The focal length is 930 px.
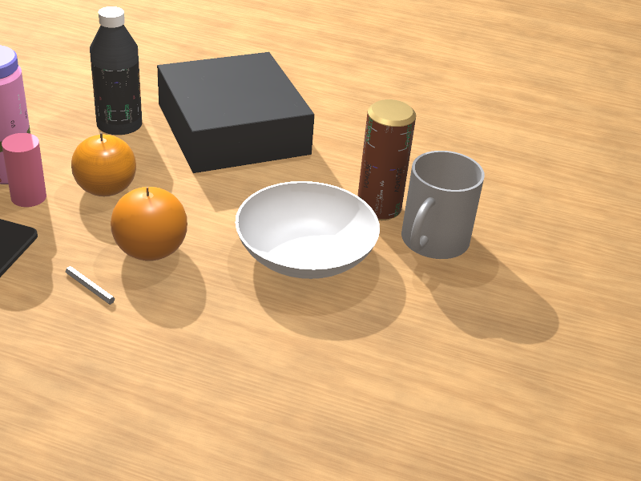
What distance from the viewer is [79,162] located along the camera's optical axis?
3.386 feet

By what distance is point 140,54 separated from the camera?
134.7cm

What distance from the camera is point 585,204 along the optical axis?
3.702 feet

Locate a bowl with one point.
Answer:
(307, 228)

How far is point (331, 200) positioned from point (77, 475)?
0.428 meters

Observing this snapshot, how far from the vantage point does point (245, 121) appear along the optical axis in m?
1.108

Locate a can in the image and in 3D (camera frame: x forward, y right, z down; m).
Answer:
[386, 156], at (1.013, 0.072, -0.091)

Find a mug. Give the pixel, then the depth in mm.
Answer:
(441, 207), 982 mm

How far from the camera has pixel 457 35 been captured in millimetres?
1469

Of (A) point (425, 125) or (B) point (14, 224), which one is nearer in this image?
(B) point (14, 224)

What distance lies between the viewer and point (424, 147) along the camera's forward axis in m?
1.202

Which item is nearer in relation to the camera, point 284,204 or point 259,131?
point 284,204

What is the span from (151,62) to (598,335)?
2.427 feet

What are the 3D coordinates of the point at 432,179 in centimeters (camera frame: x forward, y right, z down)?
(104.8, 12.6, -6.9)

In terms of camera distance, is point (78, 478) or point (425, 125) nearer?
point (78, 478)

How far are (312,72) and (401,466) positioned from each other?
27.58 inches

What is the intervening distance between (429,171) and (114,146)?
1.161ft

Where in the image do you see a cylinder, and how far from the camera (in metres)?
(24, 169), 1.015 metres

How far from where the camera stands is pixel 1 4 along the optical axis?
4.729 feet

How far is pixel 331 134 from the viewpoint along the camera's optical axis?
1.212 m

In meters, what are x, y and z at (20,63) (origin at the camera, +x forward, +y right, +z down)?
(1.300, -0.420, -0.247)
